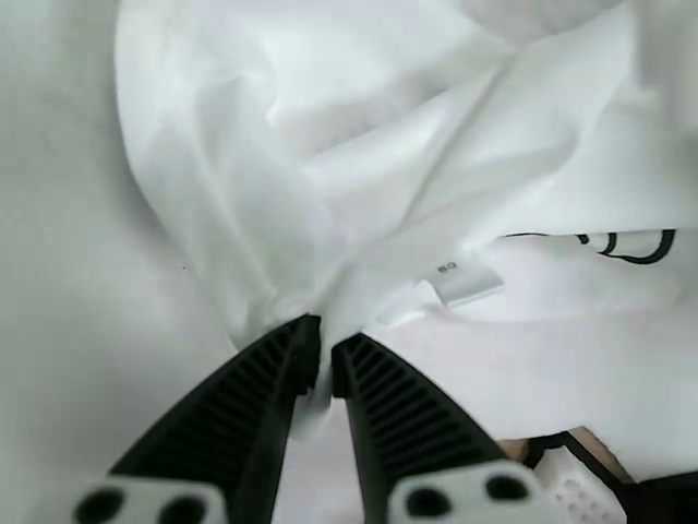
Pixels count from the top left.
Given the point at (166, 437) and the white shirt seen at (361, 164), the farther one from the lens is the white shirt seen at (361, 164).
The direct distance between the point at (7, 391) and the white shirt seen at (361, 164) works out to eighteen centimetres.
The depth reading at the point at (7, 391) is twenty-one centimetres.
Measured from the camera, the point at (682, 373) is twenty-one centimetres away.
